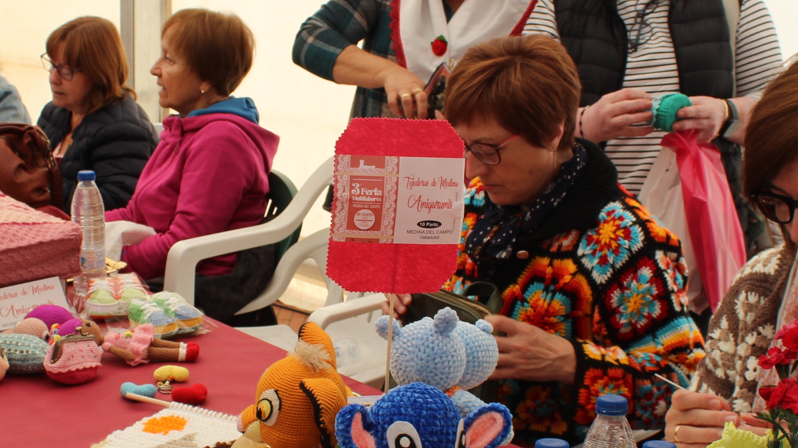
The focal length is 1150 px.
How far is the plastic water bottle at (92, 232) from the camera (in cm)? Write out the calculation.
Opposite edges: (80, 170), (83, 309)
Real span ≈ 37.7 cm
Apparent span = √((83 − 80)² + (309 − 170)²) = 139 px
Distance from the camera = focal length × real span ÷ apparent span = 1150 × 37.7 ÷ 139 = 311.9 cm
